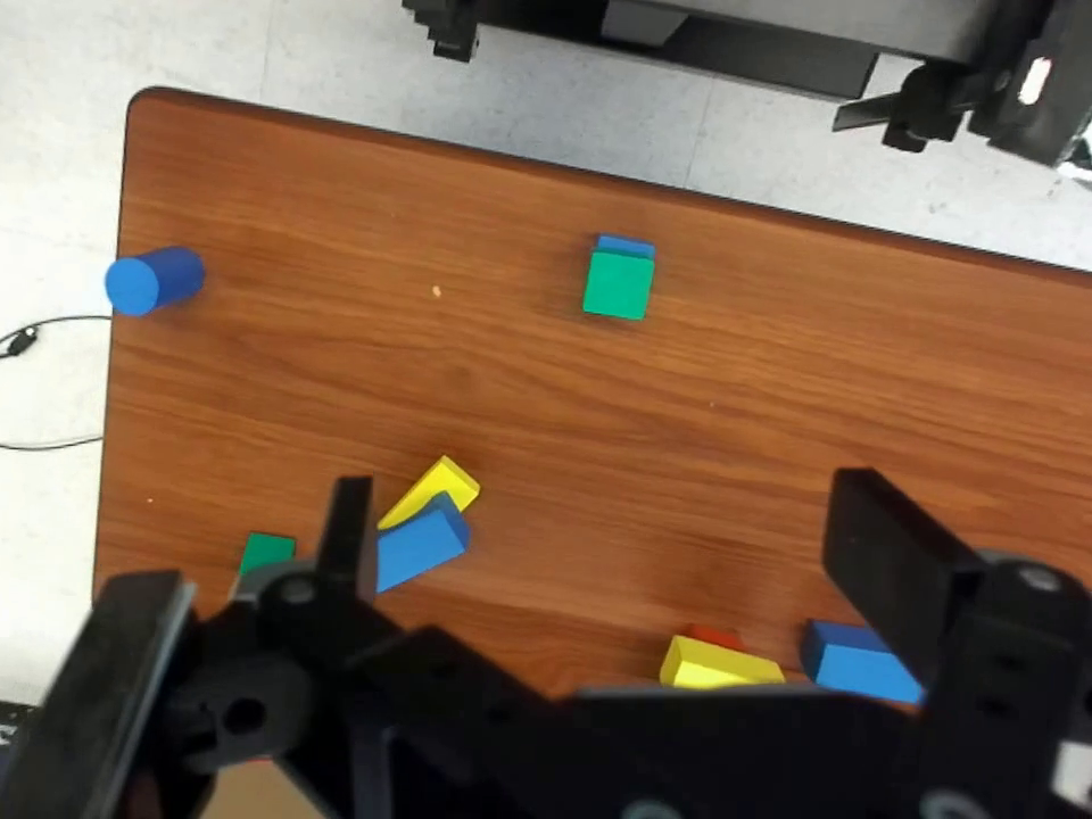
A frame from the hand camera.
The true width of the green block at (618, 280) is 1.2 inches.
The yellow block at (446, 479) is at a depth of 19.3 inches.
